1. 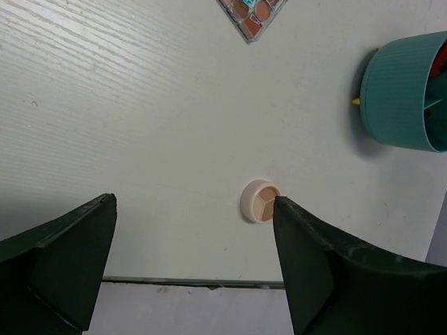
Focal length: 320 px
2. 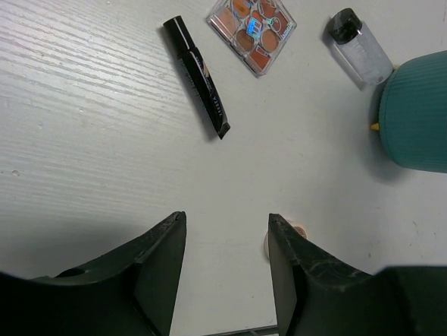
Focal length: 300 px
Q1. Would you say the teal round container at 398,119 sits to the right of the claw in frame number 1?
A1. yep

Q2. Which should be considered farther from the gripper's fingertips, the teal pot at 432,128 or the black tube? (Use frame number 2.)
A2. the teal pot

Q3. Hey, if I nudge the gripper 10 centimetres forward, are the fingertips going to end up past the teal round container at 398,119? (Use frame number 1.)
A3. nope

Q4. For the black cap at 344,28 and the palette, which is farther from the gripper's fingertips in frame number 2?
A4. the black cap

